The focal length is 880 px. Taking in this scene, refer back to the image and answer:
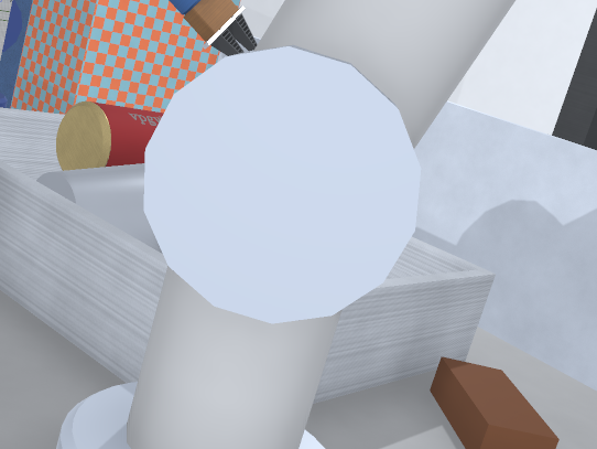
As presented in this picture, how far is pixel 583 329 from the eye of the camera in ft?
2.997

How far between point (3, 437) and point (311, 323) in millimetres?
169

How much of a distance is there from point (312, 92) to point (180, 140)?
0.158 ft

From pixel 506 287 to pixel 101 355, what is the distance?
58.3 centimetres

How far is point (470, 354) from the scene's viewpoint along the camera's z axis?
0.718m

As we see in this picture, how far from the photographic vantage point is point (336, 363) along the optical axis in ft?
1.783

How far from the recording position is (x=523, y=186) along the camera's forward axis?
0.967m

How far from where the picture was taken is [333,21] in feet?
1.007

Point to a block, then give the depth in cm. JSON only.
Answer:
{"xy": [492, 418], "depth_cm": 52.8}

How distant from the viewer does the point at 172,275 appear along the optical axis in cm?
34.7

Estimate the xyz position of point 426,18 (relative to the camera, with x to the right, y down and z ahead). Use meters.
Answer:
(0.044, -0.071, 0.304)

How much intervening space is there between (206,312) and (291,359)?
38mm

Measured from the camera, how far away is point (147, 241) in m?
0.642

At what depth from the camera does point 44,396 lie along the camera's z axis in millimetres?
454

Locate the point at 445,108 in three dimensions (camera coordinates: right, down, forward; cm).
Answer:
(17.4, -13.7, 104.4)
